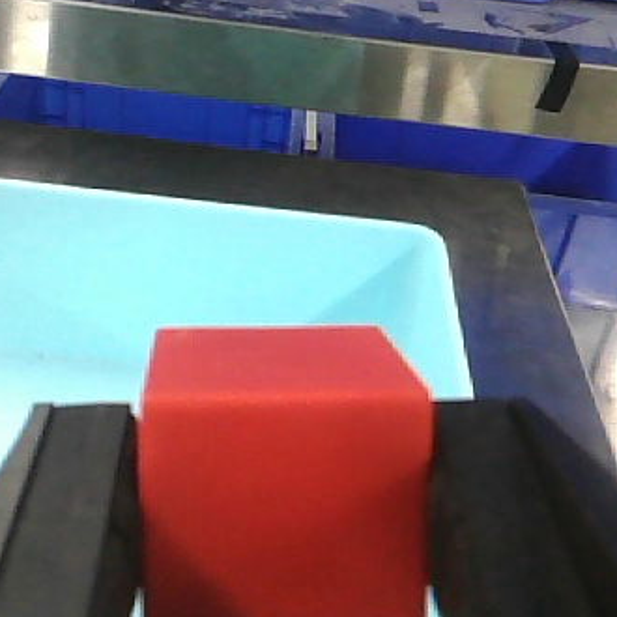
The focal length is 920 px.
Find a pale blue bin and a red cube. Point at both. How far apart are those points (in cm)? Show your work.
Pale blue bin: pixel (21, 294), depth ≈ 44.9 cm
Red cube: pixel (286, 434), depth ≈ 10.1 cm
Gap in the image plane ≈ 12.6 cm
Depth gap = 44.9 − 10.1 = 34.8 cm
Total distance = √(gap in the image plane² + depth gap²) = √(12.6² + 34.8²) = 37.0 cm
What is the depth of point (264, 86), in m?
0.631
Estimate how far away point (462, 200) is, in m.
0.644
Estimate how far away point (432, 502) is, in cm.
10.2
